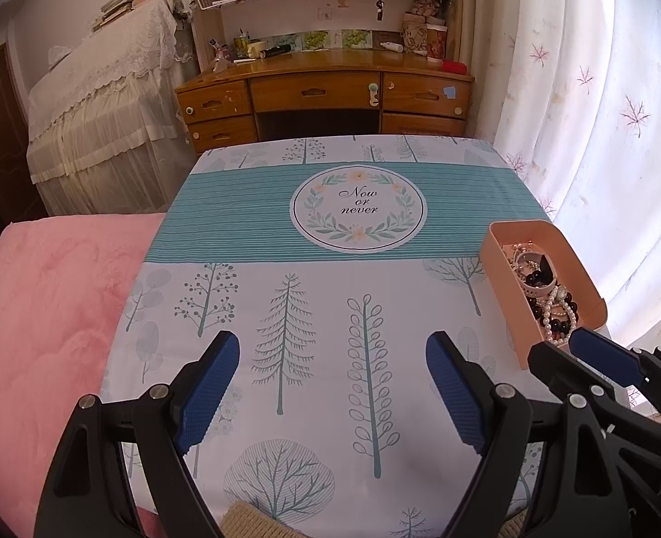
**which is nearer, the spot at pixel (169, 392) or the spot at pixel (475, 225)**
The spot at pixel (169, 392).

**Which is the more faraway one, the spot at pixel (174, 131) or the spot at pixel (116, 350)?**
The spot at pixel (174, 131).

**Checking: how far is the spot at pixel (475, 225) from the spot at pixel (116, 350)? Report lengths in cm.**
52.6 cm.

